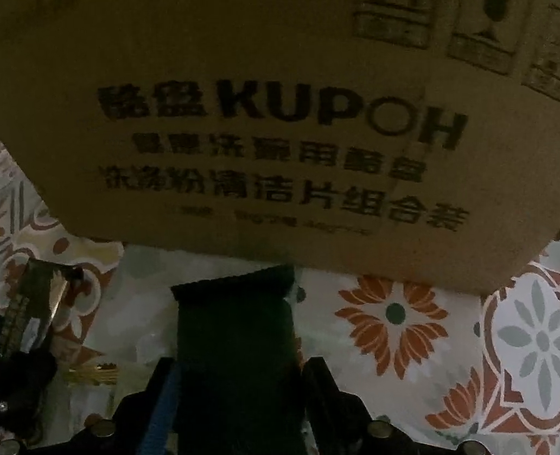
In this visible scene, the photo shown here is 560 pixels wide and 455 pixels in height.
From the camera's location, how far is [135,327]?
0.442 feet

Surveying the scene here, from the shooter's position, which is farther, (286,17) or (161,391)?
(161,391)

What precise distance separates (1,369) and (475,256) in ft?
0.65

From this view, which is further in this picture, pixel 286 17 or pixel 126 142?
pixel 126 142

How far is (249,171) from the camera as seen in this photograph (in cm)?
10.5

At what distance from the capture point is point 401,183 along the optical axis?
0.10 meters

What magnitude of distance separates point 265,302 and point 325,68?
91 millimetres

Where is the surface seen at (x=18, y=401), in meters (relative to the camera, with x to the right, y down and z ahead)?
(-0.104, 0.067, 0.089)

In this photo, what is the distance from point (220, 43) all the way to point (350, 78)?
3.1 cm

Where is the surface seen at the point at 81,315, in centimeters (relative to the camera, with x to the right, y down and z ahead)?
(-9.6, 4.0, 13.7)

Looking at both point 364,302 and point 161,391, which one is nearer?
point 161,391

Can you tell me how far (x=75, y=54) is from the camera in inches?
2.82

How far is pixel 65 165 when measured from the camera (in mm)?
112

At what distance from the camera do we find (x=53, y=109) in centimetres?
8.8

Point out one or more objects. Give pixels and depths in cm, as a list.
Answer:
- dark green packet (236,364): 11.1 cm
- big cardboard box (290,92): 7.9 cm
- cracker packet (36,303): 12.7 cm

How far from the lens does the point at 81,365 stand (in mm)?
122

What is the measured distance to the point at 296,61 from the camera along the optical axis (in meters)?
0.07

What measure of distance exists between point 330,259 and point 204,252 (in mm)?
60
